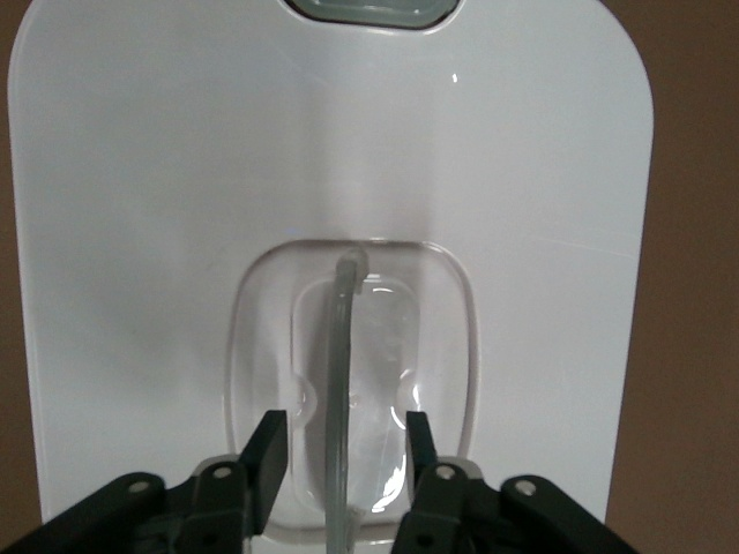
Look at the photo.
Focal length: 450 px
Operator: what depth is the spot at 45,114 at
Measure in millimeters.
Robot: 145 mm
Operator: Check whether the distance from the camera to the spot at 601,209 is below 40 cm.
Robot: yes
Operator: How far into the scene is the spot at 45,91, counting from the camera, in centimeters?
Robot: 14.4 cm
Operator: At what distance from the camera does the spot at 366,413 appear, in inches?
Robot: 7.0 in
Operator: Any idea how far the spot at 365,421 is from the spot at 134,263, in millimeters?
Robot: 104 mm
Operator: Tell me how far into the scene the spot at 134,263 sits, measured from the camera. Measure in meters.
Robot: 0.157 m
